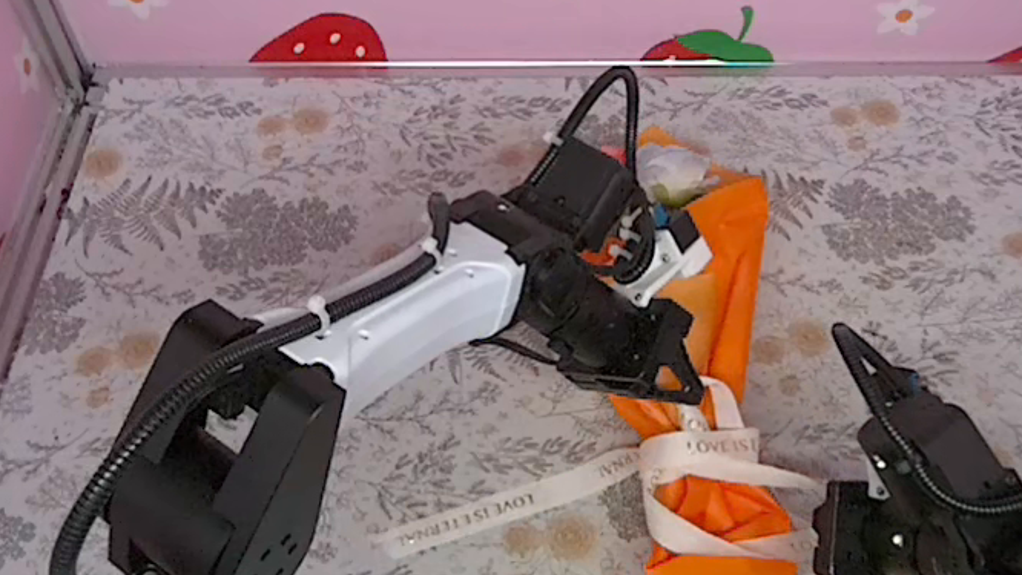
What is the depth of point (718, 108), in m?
1.22
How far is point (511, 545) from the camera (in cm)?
90.2
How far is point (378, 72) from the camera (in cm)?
127.0
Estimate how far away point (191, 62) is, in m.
1.28
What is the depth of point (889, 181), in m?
1.15
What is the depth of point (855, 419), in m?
0.97
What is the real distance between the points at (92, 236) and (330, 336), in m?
0.64
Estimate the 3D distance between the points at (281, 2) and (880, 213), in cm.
66.1
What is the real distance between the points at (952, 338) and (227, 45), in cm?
81.6
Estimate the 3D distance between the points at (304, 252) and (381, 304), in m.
0.52
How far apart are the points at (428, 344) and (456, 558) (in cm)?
34.6
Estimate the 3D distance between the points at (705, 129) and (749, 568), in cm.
50.0
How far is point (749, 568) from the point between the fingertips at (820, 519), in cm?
7.2
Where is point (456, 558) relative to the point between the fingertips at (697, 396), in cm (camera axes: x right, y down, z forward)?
-19.0, 13.5, 2.6
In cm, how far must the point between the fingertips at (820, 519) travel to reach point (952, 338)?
25.8
